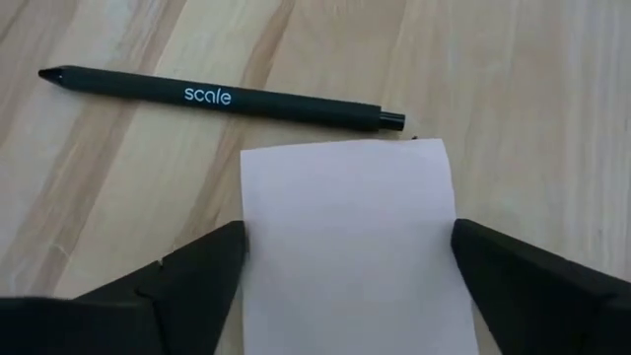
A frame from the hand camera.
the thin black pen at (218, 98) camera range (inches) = 4.3
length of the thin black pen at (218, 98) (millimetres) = 131
